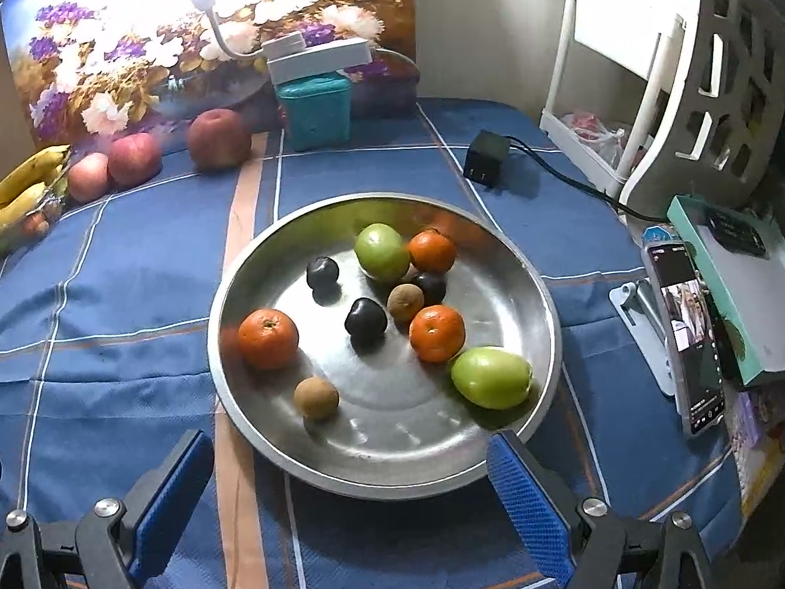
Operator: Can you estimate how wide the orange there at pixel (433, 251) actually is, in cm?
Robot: 3.6
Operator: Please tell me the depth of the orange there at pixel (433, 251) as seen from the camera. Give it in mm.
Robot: 254
